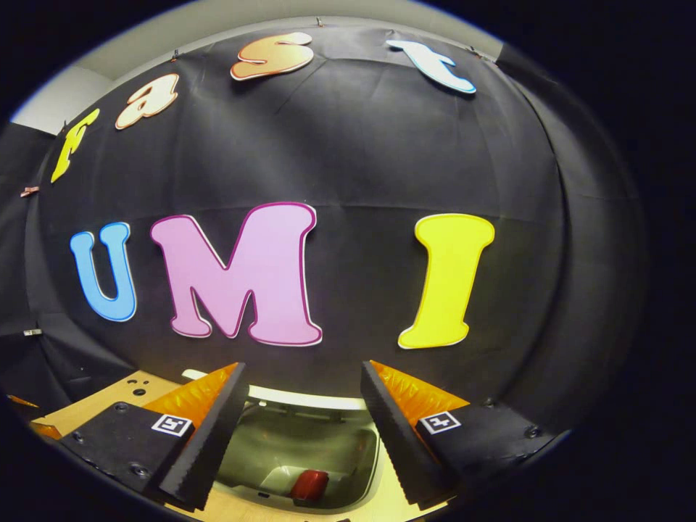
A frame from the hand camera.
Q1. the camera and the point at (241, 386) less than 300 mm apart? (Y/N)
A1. Y.

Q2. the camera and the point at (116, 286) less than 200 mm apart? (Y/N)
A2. N.

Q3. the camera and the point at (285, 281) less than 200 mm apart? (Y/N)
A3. N.

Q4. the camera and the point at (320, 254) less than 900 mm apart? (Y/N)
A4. Y.

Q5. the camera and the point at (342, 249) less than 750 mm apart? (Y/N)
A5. Y.

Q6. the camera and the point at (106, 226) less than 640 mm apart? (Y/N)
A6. Y.

